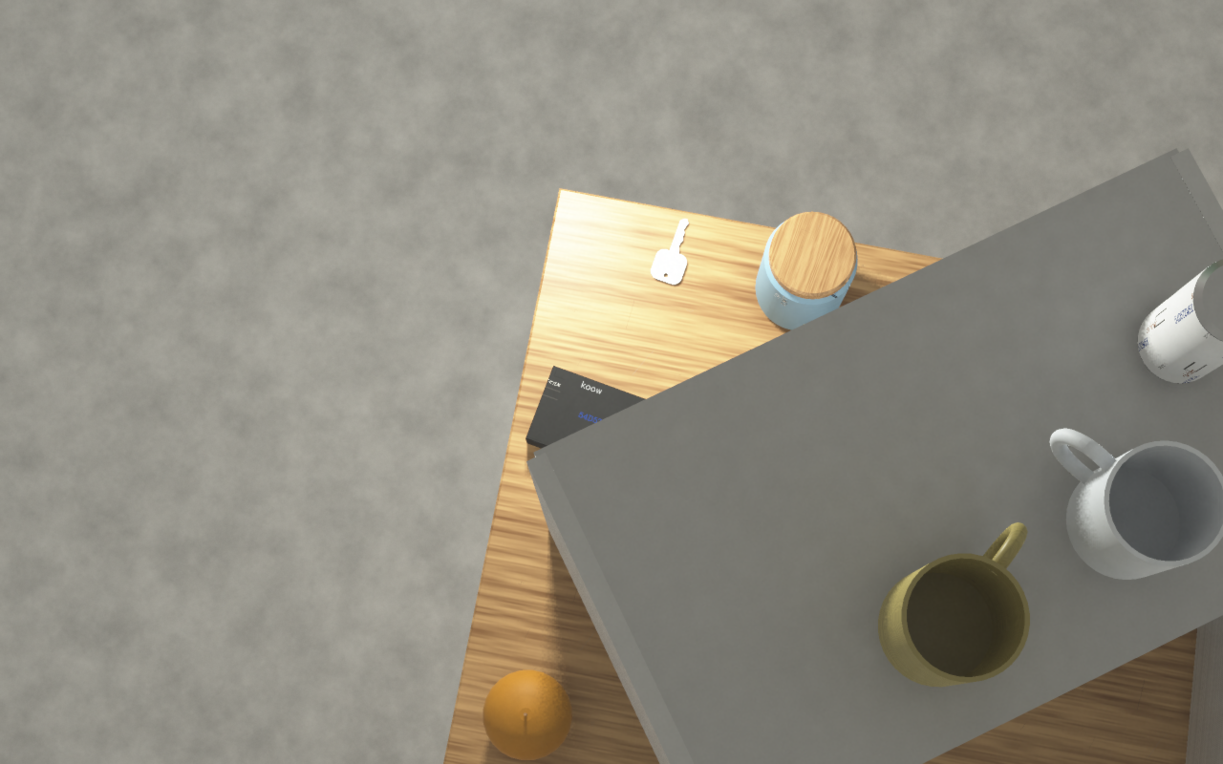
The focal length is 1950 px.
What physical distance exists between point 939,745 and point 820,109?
4.937 feet

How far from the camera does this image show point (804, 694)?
48.66 inches

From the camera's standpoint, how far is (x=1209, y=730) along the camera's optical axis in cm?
157.9

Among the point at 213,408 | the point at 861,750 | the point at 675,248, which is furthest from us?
the point at 213,408

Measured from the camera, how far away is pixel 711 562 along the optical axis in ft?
4.11

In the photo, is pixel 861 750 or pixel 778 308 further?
pixel 778 308

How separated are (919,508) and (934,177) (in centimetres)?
140.2

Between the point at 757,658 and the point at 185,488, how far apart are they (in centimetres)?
143.4

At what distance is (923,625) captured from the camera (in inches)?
48.81

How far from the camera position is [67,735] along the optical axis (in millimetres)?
2465

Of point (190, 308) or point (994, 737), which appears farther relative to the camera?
point (190, 308)

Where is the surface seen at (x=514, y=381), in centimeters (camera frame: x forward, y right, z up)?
(254.6, -12.6, 0.1)

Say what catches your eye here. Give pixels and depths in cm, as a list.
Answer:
- mug (957, 616): 124.1 cm

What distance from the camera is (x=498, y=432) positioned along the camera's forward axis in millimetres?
2534

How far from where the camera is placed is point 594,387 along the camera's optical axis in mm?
1665

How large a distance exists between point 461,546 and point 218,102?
0.68m

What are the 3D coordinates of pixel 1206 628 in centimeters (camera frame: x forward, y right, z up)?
(162.6, 49.5, -20.6)

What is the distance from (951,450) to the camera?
126.4 cm
